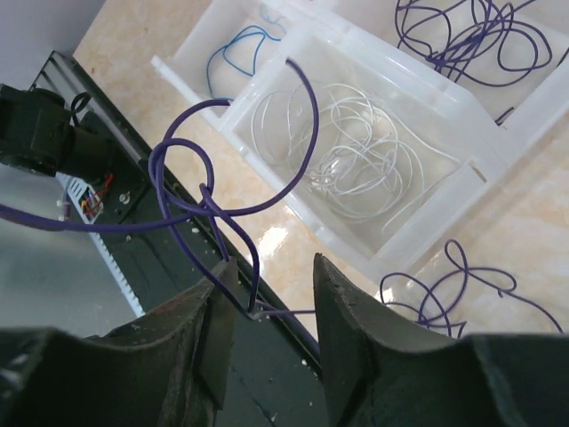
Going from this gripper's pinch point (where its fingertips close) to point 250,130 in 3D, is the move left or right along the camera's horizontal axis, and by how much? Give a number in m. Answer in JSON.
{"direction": "left", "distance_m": 0.025}

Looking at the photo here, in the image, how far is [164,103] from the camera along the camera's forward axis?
46.2cm

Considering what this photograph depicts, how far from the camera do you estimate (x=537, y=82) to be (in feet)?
0.85

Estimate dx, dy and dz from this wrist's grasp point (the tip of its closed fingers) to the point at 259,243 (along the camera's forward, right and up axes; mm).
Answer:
(205, -22, -7)

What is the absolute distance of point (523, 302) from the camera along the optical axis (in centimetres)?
24.3

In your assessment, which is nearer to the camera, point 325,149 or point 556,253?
point 556,253

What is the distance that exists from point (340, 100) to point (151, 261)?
27.8 centimetres

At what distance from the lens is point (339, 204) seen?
12.38 inches

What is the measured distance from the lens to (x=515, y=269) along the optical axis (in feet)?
0.82

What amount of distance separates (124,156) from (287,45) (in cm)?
28.8

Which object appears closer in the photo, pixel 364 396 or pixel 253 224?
pixel 364 396

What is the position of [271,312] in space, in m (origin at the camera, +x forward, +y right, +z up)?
(0.328, -0.012, -0.091)

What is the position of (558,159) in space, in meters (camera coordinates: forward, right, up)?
(0.249, 0.198, 0.041)

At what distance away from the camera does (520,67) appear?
267 mm

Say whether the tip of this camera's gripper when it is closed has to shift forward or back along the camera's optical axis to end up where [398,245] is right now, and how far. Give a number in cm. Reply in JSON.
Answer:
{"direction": "forward", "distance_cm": 9.9}

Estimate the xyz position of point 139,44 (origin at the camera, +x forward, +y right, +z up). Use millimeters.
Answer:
(512, -216, 255)

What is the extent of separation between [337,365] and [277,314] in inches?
9.60

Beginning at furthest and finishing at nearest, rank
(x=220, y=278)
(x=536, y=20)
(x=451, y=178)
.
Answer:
(x=536, y=20), (x=451, y=178), (x=220, y=278)

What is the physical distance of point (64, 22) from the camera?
2.000ft

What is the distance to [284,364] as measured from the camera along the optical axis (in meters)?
0.32

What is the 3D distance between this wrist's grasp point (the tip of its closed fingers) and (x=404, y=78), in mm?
162

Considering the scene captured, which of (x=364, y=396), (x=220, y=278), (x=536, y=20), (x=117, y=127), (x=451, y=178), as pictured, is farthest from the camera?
(x=117, y=127)

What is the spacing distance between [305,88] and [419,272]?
7.21 inches

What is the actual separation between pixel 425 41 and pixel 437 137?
0.11 meters

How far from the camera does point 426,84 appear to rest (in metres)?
0.22

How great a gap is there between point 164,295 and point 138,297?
43 millimetres

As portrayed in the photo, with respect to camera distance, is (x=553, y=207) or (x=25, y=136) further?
(x=25, y=136)
